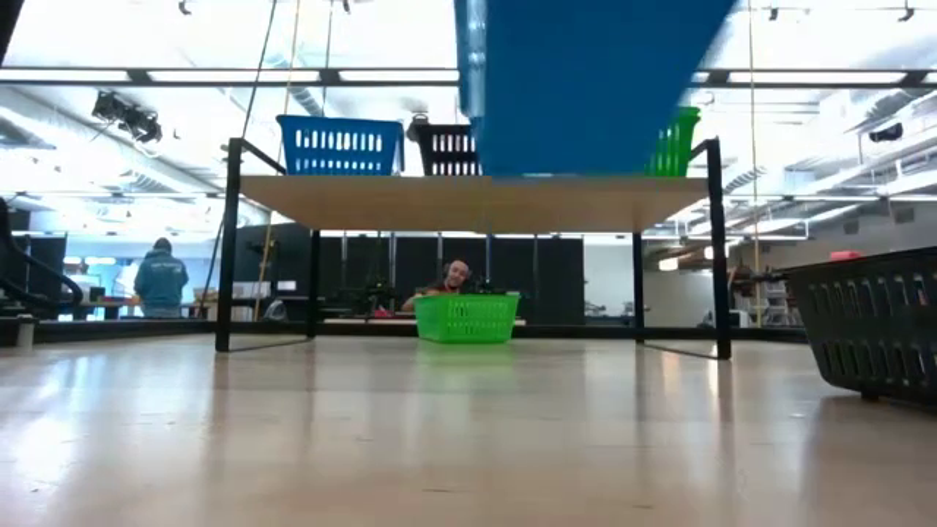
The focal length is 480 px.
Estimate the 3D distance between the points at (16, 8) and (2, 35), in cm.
2.3
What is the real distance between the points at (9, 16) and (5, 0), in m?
0.01
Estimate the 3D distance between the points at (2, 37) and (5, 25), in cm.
0.9
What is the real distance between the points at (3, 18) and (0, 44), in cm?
1.9
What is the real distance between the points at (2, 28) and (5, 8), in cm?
1.5
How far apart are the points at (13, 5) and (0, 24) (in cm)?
1.7
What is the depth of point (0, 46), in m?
0.34
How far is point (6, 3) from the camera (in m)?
0.33
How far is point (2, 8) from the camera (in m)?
0.33
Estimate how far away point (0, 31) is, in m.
0.34
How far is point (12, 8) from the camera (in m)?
0.34
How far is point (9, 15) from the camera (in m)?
0.34
